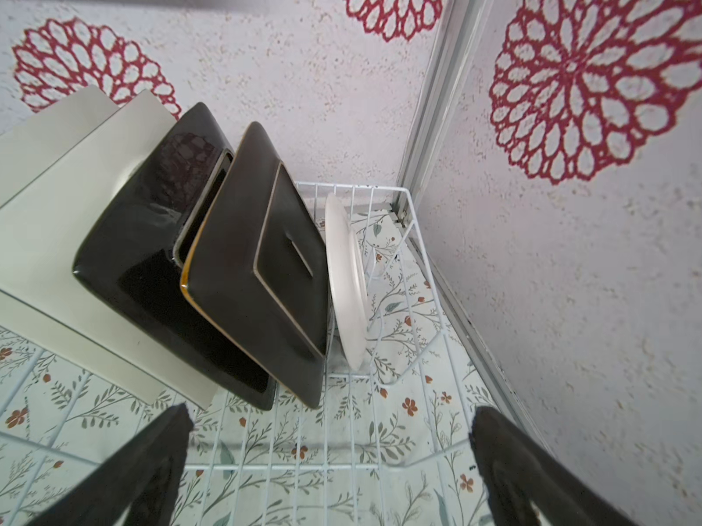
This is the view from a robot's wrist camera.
What's the distance from the claw tips to the round white plate at pixel x=346, y=282? In cm, please. A rough figure will do.
16

